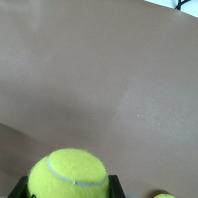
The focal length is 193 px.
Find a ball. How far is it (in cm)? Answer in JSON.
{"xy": [69, 191], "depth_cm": 11.7}
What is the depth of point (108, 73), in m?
0.48
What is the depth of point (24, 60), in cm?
51.5
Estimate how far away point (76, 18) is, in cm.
49.1
